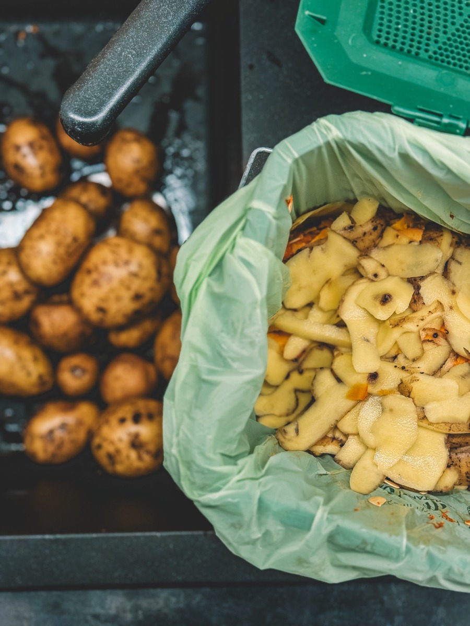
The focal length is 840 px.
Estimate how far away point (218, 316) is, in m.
0.557
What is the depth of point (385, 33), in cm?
61.0
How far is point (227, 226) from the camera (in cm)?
55.4
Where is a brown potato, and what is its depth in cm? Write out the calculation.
Location: (119, 283)
Edge pixels: (76, 307), (163, 257)
Size in pixels = sqrt((163 - 76)^2 + (307 - 257)^2) = 100 px
Physical size ≈ 8.2 cm
Depth = focal length * physical size / size in pixels = 840 * 8.2 / 100 = 68.9 cm
